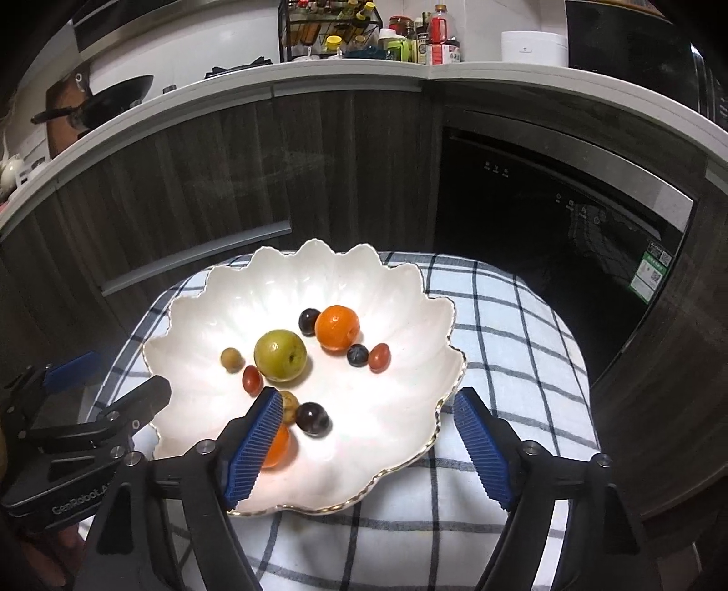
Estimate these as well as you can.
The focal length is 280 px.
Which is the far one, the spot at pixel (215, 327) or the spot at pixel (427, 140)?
the spot at pixel (427, 140)
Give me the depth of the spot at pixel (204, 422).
approximately 209 mm
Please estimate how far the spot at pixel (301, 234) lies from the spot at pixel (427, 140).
approximately 423 mm
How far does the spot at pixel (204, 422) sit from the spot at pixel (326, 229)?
approximately 597 mm
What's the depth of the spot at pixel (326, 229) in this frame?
approximately 712 mm
